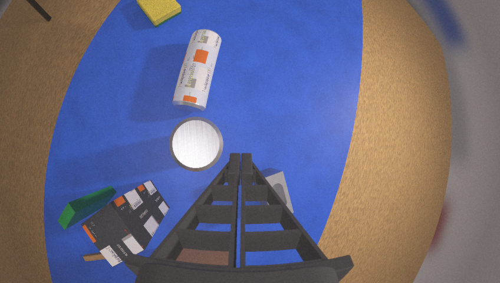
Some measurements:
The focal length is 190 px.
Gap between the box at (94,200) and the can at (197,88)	0.182 m
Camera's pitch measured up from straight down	13°
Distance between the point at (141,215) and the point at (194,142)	0.114 m
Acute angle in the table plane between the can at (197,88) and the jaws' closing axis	81°
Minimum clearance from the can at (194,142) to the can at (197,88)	0.027 m
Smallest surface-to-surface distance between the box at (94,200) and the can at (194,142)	0.151 m
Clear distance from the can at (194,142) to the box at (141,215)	0.078 m
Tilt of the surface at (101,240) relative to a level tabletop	0°
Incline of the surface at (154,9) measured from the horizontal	0°
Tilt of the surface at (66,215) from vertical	90°
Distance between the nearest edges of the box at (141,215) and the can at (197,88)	0.126 m
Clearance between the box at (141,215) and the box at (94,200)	0.024 m
